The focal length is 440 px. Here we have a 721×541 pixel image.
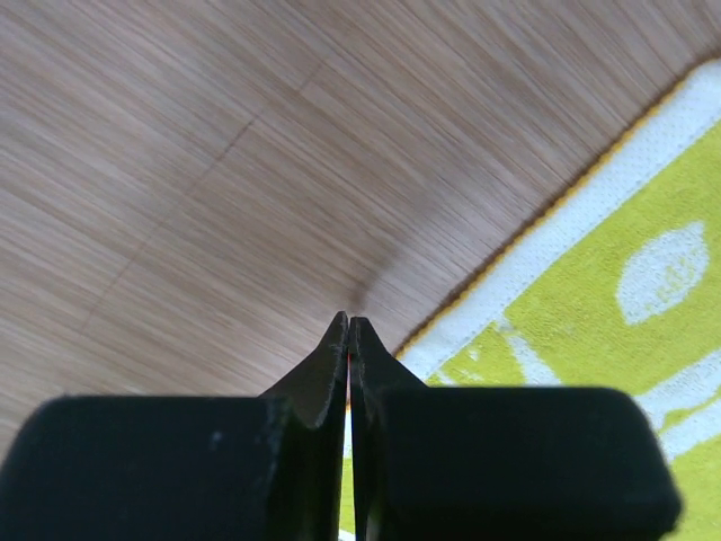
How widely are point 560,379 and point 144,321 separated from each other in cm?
16.1

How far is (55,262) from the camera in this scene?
14.6 centimetres

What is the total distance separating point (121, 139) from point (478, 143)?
10.5 centimetres

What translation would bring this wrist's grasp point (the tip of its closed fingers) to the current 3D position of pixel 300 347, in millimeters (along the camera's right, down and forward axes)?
(-20, 10, 16)

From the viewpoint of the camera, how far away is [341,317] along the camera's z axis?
14.7cm

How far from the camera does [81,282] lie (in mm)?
150

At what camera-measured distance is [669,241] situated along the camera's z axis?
0.485 feet

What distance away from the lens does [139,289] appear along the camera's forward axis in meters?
0.152

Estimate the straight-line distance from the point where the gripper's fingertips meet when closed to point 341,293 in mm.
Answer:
13

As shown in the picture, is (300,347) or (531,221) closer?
(531,221)

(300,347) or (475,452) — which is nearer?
(475,452)

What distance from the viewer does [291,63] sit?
0.392 feet

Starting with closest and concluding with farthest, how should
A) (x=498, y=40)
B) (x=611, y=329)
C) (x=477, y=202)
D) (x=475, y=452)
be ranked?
(x=475, y=452) < (x=498, y=40) < (x=477, y=202) < (x=611, y=329)

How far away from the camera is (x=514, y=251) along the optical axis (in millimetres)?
148

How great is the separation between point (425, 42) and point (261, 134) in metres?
0.052

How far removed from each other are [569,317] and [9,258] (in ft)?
0.640

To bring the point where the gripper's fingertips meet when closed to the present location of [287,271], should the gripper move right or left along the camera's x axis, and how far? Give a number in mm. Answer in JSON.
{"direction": "left", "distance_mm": 22}

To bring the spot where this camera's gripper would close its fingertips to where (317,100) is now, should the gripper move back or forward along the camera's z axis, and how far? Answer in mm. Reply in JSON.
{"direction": "back", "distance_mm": 25}

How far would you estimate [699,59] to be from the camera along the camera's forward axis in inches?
4.78

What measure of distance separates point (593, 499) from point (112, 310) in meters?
0.164

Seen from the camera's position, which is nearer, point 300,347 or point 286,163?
point 286,163

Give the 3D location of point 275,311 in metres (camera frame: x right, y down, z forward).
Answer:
(-0.031, 0.014, 0.157)

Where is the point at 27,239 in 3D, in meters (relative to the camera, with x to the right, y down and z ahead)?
(-0.109, -0.011, 0.142)

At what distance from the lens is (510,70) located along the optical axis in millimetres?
122

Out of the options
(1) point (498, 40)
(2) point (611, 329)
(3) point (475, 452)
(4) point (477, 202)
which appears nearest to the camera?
(3) point (475, 452)

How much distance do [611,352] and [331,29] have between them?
5.93 inches

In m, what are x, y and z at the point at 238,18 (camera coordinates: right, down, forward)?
(-0.032, -0.066, 0.114)
